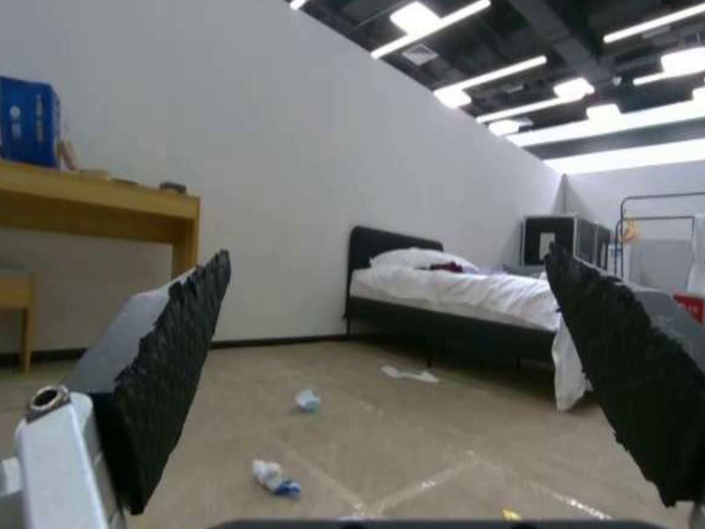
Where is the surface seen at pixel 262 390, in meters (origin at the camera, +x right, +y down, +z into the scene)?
(-0.476, 0.499, 2.066)

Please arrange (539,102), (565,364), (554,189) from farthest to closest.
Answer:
(539,102), (554,189), (565,364)

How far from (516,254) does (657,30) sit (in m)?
3.48

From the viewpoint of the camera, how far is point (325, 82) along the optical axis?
11.314ft

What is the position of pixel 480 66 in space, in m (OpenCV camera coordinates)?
(2.363, -2.758, 7.157)

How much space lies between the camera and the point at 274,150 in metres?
3.14

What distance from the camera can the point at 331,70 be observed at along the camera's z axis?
349.5 cm

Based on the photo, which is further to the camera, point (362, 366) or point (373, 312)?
point (373, 312)

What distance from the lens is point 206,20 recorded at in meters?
2.77

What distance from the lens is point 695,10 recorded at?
5282 mm

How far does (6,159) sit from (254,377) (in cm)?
143.2

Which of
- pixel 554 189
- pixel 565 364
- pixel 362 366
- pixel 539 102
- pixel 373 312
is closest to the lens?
pixel 565 364

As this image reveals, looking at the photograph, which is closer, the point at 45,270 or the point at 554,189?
the point at 45,270

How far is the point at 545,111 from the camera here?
8.40 metres

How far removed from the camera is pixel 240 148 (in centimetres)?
296.3

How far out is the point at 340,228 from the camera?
3600 mm

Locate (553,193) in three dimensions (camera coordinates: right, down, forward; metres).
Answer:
(3.388, -0.903, 6.508)

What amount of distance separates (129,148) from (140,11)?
2.181 feet

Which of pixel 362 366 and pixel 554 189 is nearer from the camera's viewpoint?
pixel 362 366

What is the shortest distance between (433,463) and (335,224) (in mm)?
2317

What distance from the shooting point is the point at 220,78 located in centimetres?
284.9

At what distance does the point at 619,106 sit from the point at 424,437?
8138mm

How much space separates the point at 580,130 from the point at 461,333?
6966mm
